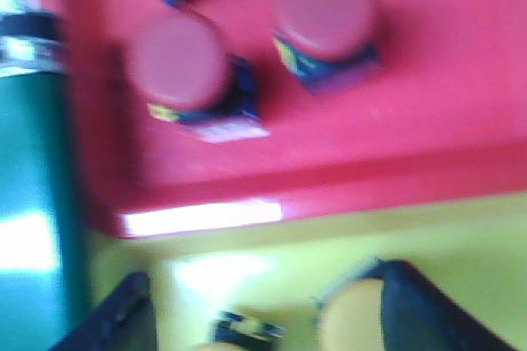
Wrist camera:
Robot, is the yellow button at <351, 336> under 0.07 m from your finger tips? Write 1 for yes and 0 for no. -> 0
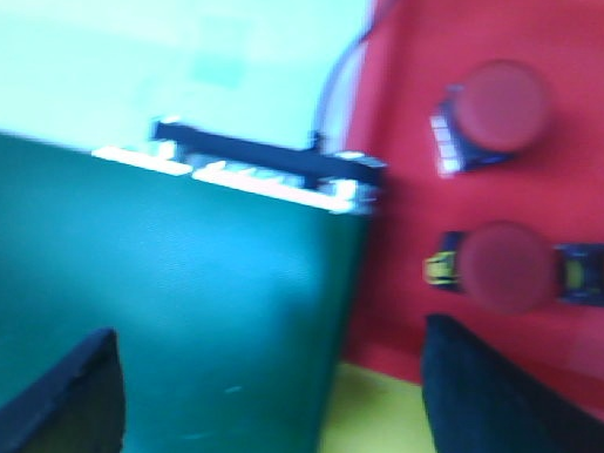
Robot, is the red button at <506, 261> under 0.1 m from your finger tips? Write 1 for yes and 0 for no. -> 0
